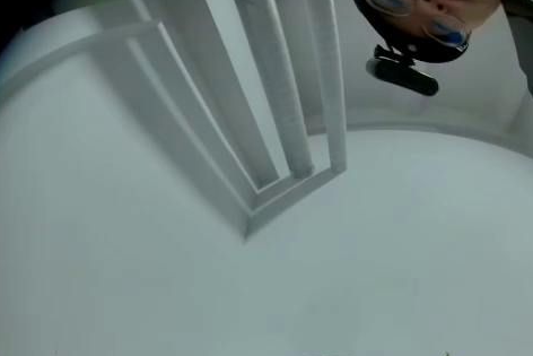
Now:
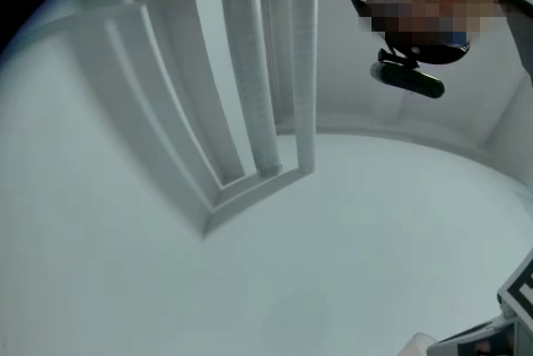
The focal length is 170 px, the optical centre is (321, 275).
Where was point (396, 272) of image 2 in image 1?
[437, 267]
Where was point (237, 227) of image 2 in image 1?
[277, 229]
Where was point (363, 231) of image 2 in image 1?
[401, 226]
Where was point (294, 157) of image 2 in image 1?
[326, 157]
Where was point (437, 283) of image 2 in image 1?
[477, 276]
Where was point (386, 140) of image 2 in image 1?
[414, 133]
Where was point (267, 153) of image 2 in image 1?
[299, 155]
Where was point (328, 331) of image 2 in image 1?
[372, 327]
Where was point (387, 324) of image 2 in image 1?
[430, 319]
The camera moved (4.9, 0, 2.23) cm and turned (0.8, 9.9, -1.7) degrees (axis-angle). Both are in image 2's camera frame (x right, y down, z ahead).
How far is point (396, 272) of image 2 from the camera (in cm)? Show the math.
Same point in image 1: (437, 267)
Lens distortion: too large to triangulate
Estimated depth ≈ 64.1 cm
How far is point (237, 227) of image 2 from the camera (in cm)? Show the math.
Same point in image 1: (277, 229)
Lens distortion: too large to triangulate
Estimated depth ≈ 73.6 cm
